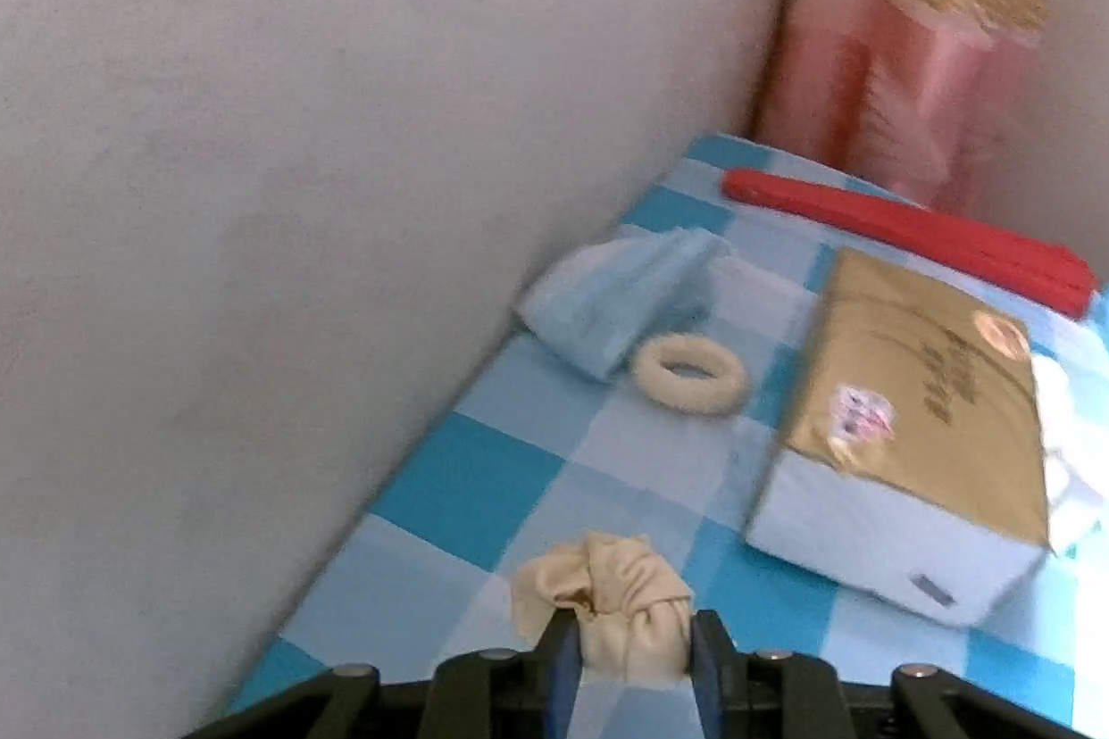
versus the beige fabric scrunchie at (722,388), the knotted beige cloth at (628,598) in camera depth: closer
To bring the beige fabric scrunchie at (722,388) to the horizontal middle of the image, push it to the left.
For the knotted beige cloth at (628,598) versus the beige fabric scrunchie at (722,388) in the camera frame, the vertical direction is down.
